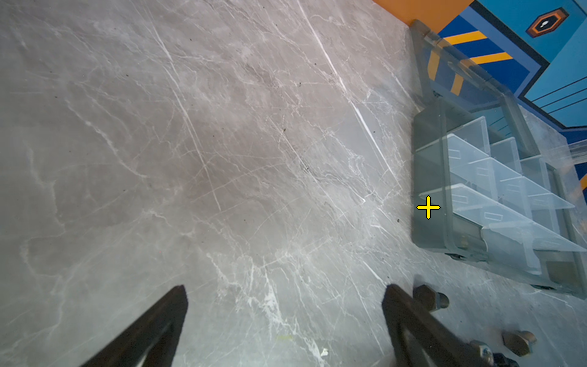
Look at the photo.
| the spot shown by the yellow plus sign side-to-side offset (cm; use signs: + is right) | 18.1 |
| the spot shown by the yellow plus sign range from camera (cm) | 25.5 |
